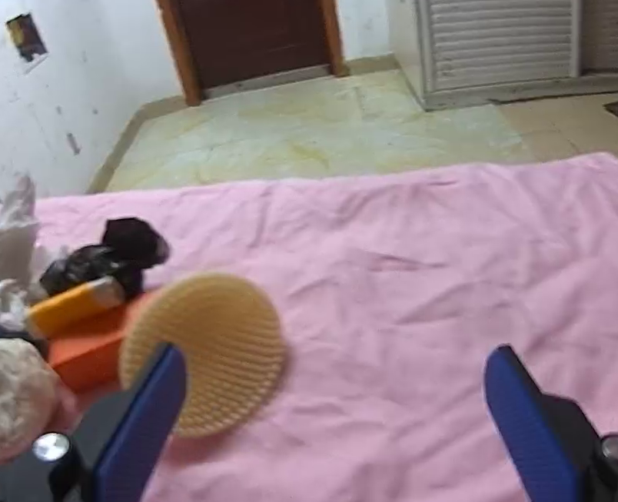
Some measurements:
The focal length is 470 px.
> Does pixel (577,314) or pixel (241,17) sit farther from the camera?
Pixel (241,17).
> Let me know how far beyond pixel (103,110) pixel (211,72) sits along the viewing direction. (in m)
0.37 meters.
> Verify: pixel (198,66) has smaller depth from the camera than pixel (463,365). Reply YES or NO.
NO.
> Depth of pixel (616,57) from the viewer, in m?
1.78 meters.
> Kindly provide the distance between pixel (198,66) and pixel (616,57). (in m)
2.17 meters.
